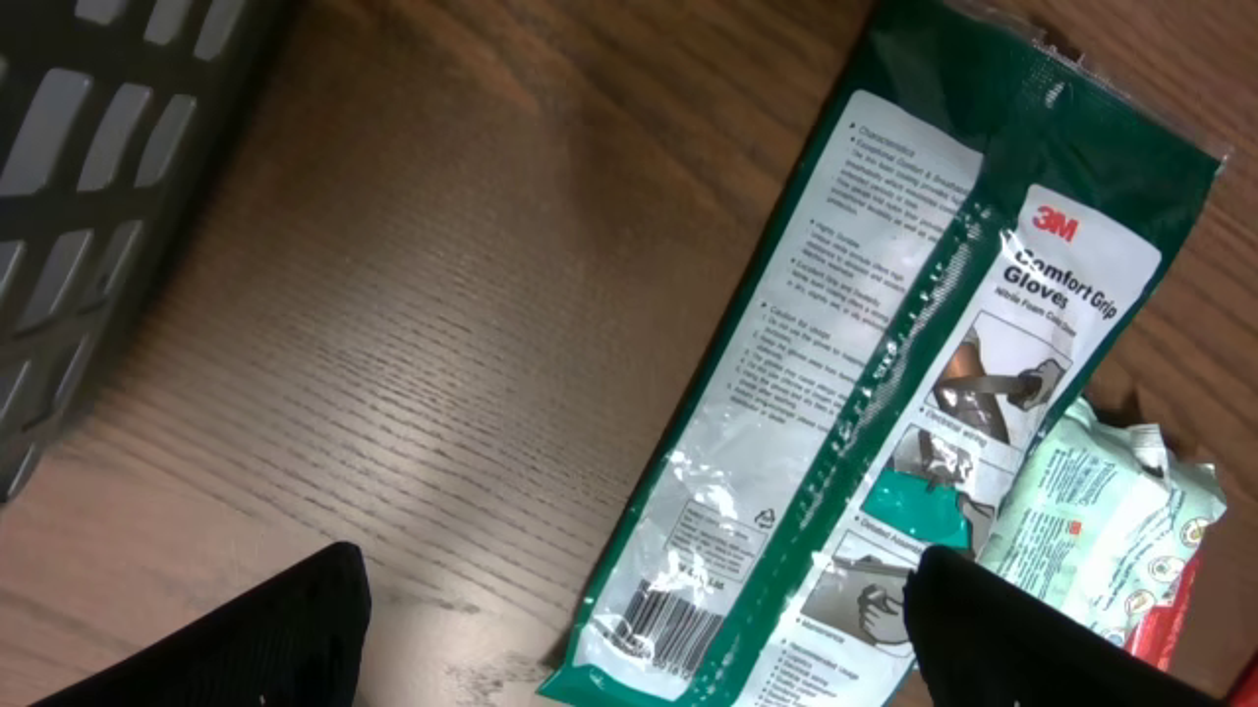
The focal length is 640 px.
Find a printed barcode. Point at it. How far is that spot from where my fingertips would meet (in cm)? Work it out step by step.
Where the fingertips would meet: pixel (628, 580), depth: about 9.5 cm
Printed barcode: pixel (665, 629), depth: about 25.1 cm
Ahead = object depth - fingertip depth = 25.1 - 9.5 = 15.6 cm
Right of the fingertips: about 1.3 cm
Down from the fingertips: about 7.5 cm
Straight-line distance = sqrt(ahead^2 + right^2 + down^2) = sqrt(15.6^2 + 1.3^2 + 7.5^2) = 17.4 cm
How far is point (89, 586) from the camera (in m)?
0.24
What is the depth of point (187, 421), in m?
0.23
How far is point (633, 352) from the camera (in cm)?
23.9
